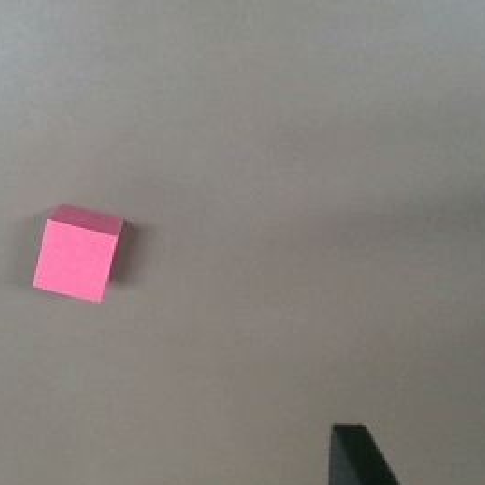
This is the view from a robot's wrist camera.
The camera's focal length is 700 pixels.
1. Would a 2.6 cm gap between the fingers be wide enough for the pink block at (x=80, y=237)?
no
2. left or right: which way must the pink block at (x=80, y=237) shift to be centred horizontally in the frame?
right
